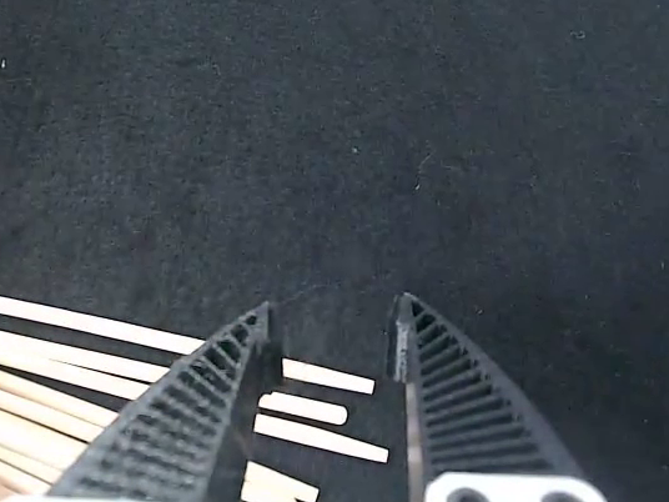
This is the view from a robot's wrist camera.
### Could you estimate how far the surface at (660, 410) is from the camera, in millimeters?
Maybe 184 mm.

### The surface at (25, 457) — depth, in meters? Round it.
I'd estimate 0.19 m.

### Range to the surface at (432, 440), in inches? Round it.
Estimated at 4 in.

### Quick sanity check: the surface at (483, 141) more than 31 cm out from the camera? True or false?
false

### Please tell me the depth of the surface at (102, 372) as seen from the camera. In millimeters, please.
About 197 mm.

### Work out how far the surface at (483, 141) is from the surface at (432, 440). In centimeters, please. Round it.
Close to 15 cm.

